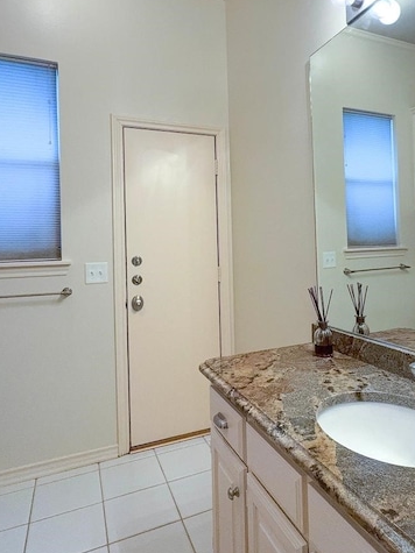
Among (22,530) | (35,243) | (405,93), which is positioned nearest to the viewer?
(405,93)

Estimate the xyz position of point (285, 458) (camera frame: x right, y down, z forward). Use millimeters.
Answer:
(187, 413, 963)

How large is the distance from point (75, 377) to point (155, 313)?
0.58m

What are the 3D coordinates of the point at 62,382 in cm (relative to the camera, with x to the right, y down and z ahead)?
(-81, 59, 257)

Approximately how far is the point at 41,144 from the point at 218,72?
1.25 m

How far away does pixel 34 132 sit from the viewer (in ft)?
8.05

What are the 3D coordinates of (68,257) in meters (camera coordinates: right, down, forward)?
(-0.79, -0.13, 2.53)

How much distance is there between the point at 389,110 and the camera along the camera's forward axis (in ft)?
4.22

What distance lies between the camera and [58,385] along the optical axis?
8.44 ft

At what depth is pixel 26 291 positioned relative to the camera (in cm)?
246

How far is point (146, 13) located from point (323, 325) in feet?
7.56

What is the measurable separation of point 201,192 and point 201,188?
32 mm

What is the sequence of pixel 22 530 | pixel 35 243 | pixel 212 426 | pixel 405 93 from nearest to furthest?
pixel 405 93
pixel 212 426
pixel 22 530
pixel 35 243

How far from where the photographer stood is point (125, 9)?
2.50 metres

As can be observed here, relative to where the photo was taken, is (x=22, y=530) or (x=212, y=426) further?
(x=22, y=530)

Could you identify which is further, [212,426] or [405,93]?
[212,426]

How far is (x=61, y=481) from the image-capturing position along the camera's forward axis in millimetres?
2501

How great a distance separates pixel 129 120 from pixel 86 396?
170 centimetres

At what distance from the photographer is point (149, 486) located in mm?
2334

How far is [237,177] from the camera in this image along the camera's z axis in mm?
2693

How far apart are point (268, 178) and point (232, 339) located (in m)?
1.19

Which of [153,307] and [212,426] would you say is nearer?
[212,426]

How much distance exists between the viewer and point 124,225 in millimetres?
2606
